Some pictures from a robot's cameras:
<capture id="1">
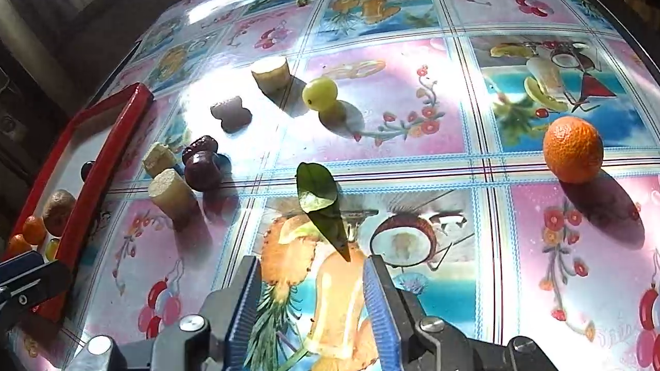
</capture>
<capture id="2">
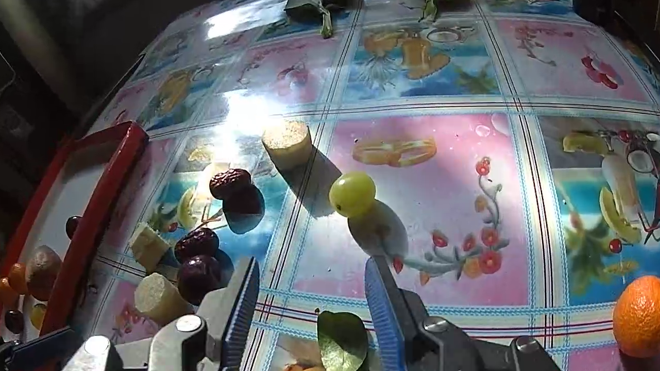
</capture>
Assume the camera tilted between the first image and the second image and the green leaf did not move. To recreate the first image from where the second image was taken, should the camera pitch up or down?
Down
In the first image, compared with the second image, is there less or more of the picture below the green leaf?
More
